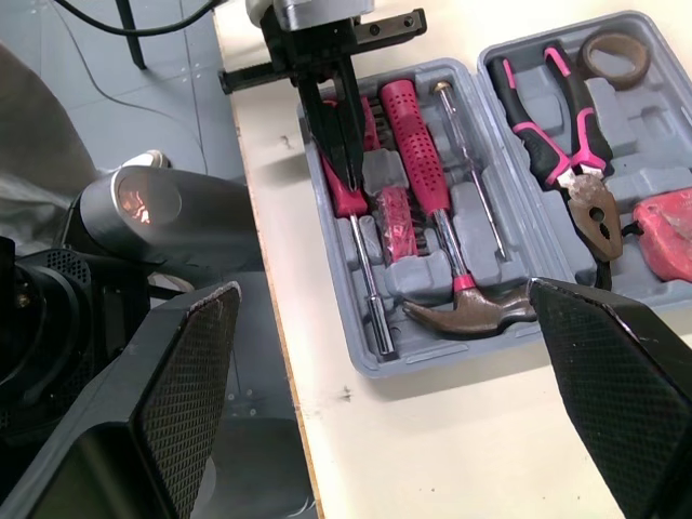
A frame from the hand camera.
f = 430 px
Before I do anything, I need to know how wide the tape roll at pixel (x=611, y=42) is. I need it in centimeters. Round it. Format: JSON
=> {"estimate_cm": 4}
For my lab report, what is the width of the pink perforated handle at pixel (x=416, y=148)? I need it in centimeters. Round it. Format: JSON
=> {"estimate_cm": 2}
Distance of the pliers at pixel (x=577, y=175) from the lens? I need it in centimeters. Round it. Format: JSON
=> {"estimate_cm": 26}
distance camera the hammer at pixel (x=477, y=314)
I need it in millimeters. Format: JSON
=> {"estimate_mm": 238}
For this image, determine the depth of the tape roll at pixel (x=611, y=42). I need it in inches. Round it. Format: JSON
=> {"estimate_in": 11}
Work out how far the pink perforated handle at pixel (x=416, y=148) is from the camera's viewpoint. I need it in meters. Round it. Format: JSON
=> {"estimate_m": 0.28}
